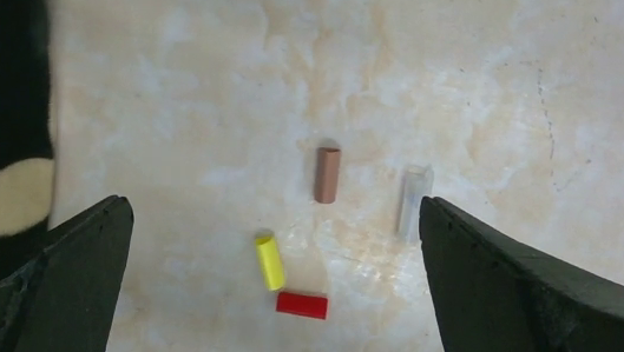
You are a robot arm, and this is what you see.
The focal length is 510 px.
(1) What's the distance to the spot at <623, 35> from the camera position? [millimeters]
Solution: 266
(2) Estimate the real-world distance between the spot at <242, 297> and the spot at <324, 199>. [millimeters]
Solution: 85
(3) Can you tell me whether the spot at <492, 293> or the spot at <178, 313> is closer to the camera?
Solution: spot at <492, 293>
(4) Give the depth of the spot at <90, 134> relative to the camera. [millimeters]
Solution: 296
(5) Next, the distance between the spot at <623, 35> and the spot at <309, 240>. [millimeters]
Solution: 198
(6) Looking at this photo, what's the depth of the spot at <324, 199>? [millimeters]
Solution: 288
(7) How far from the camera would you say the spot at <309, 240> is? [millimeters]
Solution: 306
